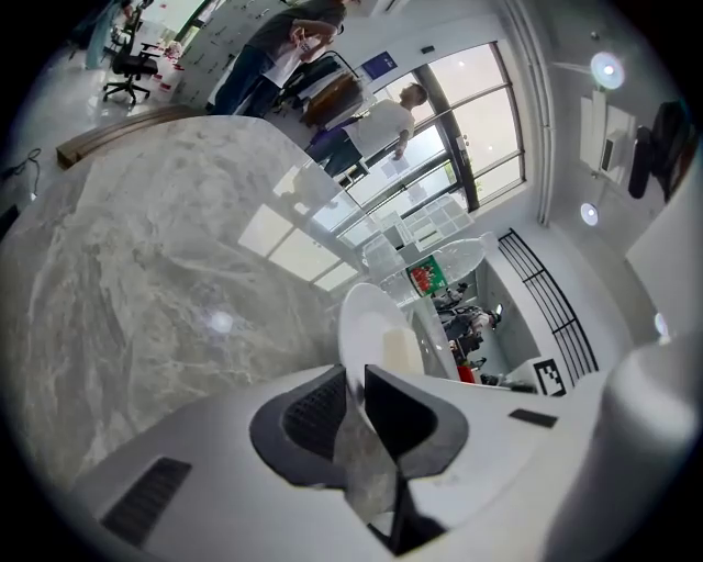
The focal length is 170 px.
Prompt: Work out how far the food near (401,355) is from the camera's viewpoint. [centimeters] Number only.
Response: 15.6

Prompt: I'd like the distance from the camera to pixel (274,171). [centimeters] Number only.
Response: 21.7

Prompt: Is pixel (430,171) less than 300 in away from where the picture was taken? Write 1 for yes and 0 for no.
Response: 1

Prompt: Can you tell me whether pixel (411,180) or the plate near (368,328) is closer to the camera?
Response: plate near (368,328)

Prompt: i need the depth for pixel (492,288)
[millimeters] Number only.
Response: 4156

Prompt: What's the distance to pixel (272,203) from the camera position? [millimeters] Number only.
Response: 184

